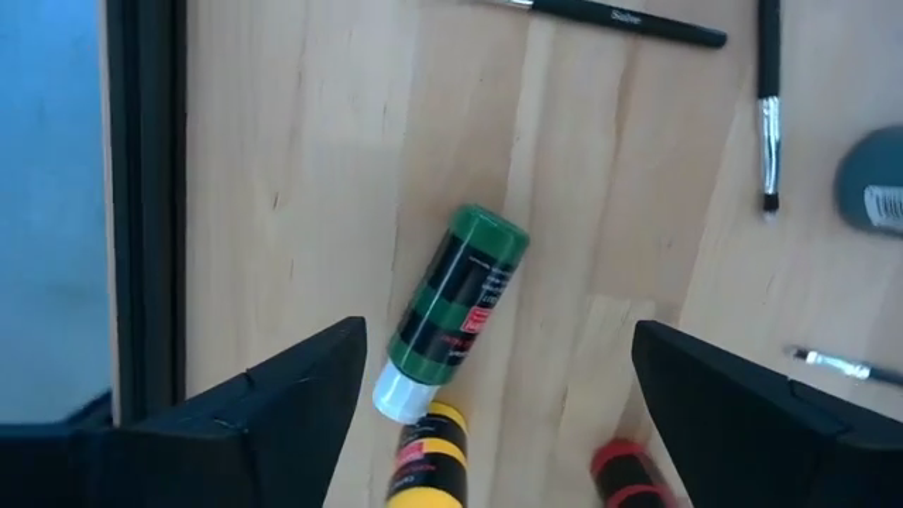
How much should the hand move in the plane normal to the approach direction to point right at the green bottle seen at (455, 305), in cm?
Left: 1.1 cm, then down: 2.6 cm
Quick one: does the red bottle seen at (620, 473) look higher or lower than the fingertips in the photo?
Lower
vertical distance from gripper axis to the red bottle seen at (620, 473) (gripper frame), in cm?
Down: 11.7 cm
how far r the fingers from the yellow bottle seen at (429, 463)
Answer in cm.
10.2 cm
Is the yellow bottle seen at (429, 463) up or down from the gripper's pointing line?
Down
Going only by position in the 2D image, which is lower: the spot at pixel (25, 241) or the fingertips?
The fingertips
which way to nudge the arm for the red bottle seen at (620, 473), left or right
Right
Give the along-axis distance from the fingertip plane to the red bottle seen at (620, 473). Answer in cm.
7.5 cm
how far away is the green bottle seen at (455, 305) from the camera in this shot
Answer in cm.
18.7 cm
